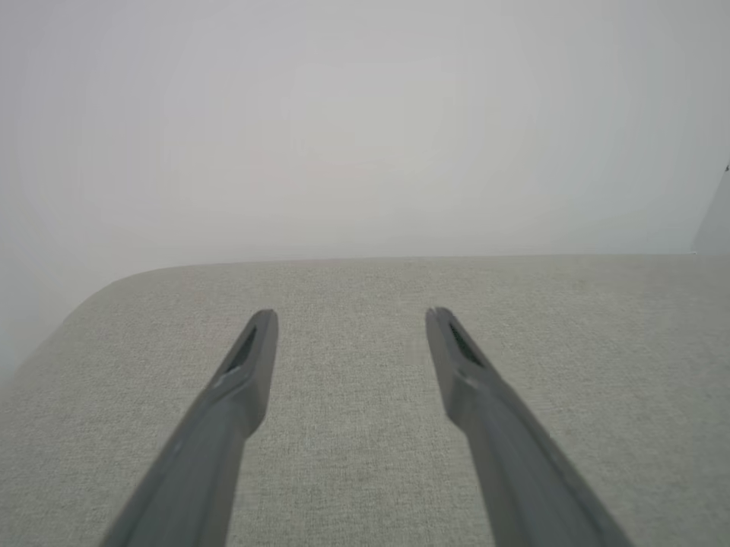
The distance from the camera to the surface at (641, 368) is 28 cm.
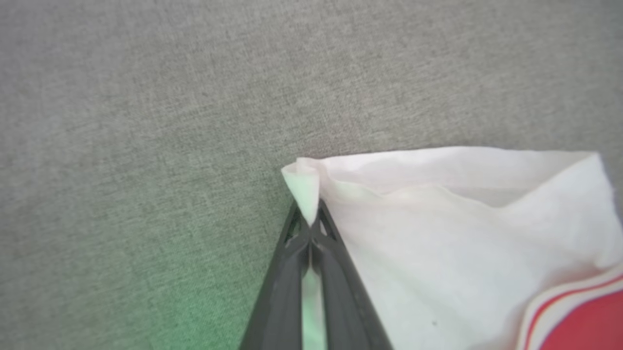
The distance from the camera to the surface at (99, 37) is 11 cm.
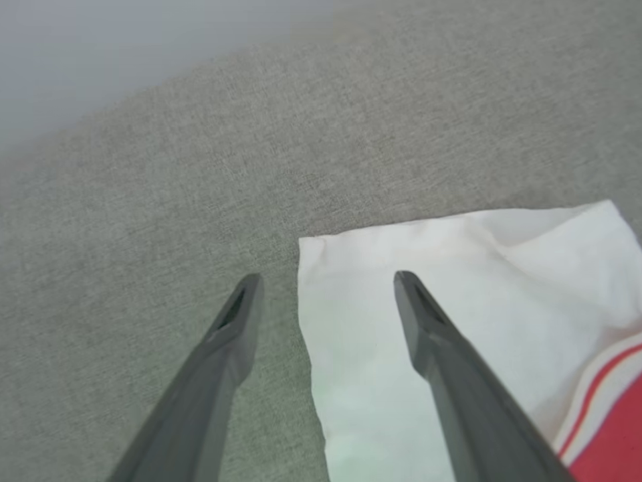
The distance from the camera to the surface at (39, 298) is 17 cm.
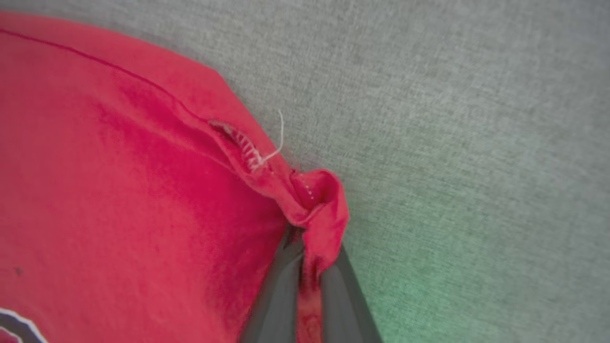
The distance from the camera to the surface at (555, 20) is 8 cm.
